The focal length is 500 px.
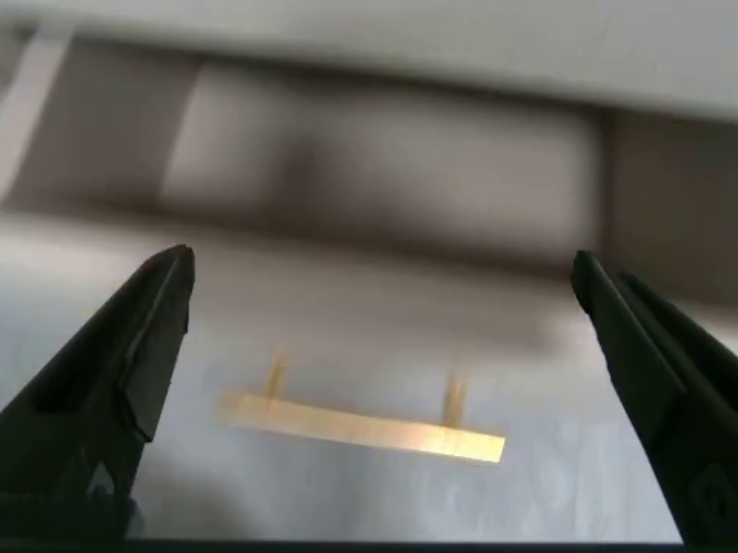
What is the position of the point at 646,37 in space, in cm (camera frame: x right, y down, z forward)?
(9.3, -8.1, 17.3)

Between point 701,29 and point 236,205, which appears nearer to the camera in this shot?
point 701,29

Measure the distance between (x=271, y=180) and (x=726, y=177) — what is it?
0.279 meters

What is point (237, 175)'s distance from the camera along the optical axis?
1.238ft

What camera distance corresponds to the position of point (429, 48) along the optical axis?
0.605 ft

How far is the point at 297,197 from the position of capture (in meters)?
0.376

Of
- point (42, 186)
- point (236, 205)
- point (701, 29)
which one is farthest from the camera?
point (236, 205)

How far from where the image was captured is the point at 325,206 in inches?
14.76

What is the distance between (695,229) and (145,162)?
0.326m

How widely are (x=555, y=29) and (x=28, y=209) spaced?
234 mm

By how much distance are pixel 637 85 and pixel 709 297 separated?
0.372 feet

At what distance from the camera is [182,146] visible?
1.239ft

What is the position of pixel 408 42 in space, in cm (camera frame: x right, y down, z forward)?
(1.4, -8.4, 18.2)

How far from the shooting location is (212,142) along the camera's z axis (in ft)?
1.248

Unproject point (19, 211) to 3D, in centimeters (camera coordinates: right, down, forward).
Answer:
(-15.9, -3.0, 22.2)

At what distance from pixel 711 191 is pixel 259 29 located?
8.87 inches

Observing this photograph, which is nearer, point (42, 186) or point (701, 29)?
point (701, 29)

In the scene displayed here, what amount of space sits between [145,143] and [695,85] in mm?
302

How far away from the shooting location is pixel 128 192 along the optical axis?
0.317 m

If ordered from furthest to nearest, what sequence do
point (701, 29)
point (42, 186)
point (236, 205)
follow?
point (236, 205)
point (42, 186)
point (701, 29)

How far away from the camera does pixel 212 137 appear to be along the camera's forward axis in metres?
0.381

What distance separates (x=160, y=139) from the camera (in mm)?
348
